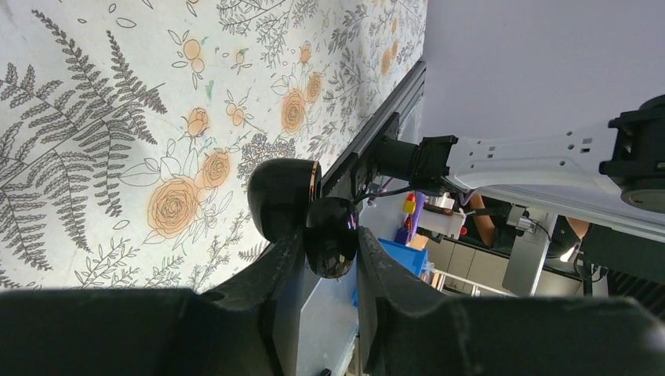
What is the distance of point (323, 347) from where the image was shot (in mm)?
597

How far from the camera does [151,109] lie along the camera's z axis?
18.7cm

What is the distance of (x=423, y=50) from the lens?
2.419 feet

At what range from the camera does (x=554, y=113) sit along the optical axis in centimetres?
69.9

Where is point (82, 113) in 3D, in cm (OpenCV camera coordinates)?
(-11.8, -3.6, 15.6)

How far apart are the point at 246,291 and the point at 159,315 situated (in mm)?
45

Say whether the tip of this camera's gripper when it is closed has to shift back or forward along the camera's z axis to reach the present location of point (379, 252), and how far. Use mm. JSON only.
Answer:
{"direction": "back", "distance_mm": 39}

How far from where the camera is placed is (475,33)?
0.670 metres

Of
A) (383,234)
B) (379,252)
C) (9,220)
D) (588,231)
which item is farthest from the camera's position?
(588,231)

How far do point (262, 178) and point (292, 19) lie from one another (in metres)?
0.199

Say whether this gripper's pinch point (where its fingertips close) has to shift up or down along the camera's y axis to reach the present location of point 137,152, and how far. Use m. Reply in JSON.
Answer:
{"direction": "up", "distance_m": 0.041}

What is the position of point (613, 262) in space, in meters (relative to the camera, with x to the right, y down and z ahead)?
(0.755, 0.193, 0.900)

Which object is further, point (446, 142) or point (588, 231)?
point (588, 231)

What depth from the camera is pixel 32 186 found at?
0.477 ft

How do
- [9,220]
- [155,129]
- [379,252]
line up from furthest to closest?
[155,129]
[9,220]
[379,252]

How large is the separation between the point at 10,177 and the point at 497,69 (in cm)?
77.2

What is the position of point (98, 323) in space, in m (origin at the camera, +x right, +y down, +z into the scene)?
(-0.023, 0.013, 0.032)

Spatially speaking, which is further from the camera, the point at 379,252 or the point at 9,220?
the point at 9,220

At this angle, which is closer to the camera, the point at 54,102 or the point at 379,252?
the point at 379,252

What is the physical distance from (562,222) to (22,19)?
3.941ft

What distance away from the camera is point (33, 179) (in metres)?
0.145

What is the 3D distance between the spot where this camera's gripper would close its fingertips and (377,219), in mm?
577

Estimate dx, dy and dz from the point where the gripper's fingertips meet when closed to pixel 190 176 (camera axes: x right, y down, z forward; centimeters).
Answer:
(-9.4, -2.9, 7.6)

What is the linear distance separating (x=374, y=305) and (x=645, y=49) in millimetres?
769

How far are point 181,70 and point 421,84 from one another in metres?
0.655

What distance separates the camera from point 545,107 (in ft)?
2.295

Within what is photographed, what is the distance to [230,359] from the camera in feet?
0.172
